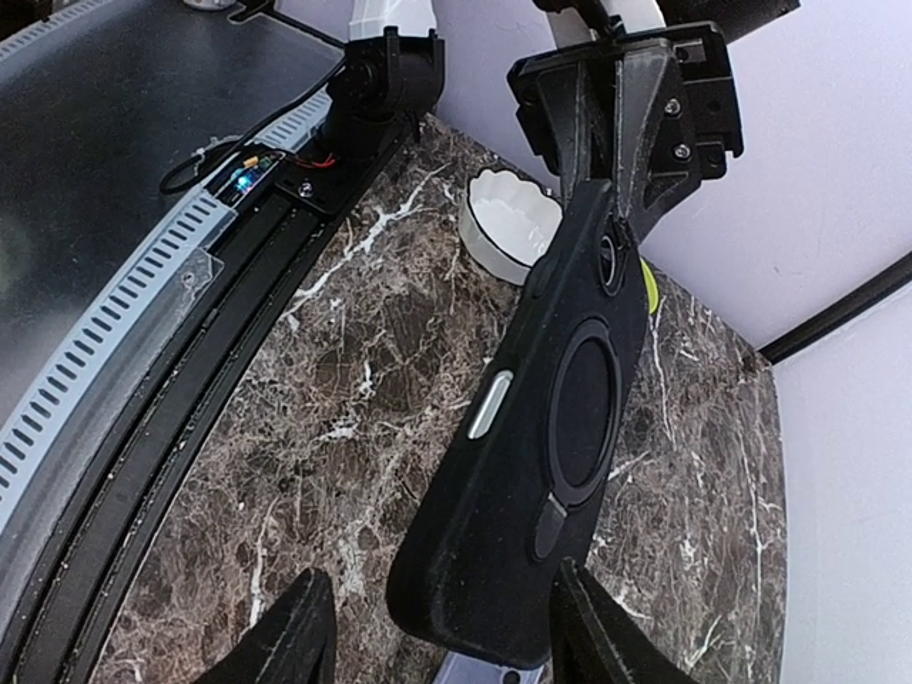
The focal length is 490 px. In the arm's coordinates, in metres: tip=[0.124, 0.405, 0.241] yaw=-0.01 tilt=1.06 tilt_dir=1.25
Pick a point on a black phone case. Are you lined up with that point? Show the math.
Black phone case: at (510, 505)
Where the gripper would land, going straight down: (444, 590)
Error right in the picture ≈ 0.015 m
Error up in the picture ≈ 0.019 m
Picture right, in the arm's axes = (cos(yaw), sin(yaw)) = (cos(-0.01), sin(-0.01)) = (1.000, -0.010)
Picture up, in the arm's axes = (-sin(yaw), cos(yaw)) = (0.010, 1.000)
Move = error right × picture right + error up × picture up = 0.015 × (1.000, -0.010) + 0.019 × (0.010, 1.000) = (0.015, 0.019) m
New position = tip + move = (0.124, 0.405) + (0.015, 0.019) = (0.139, 0.424) m
Distance to move = √(0.015² + 0.019²) = 0.024 m
Lined up (within 0.02 m)? 0.024 ≥ 0.02, so no
